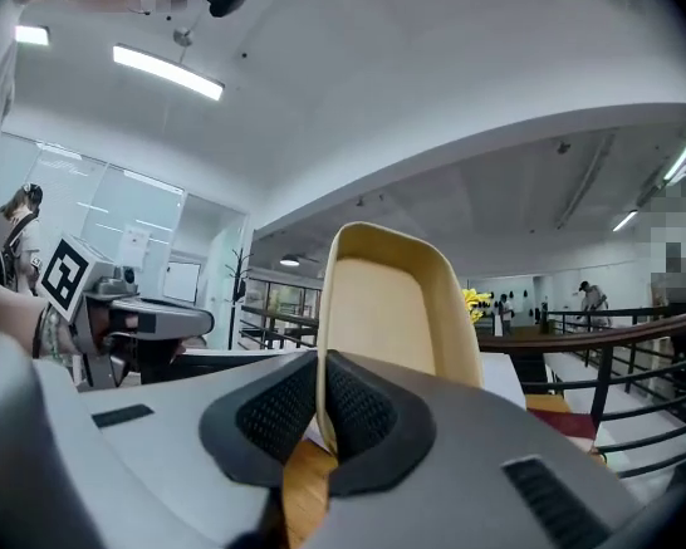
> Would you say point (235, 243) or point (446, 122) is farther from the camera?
Point (235, 243).
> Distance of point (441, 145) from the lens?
33.8 inches.
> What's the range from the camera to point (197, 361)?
10.6 inches.
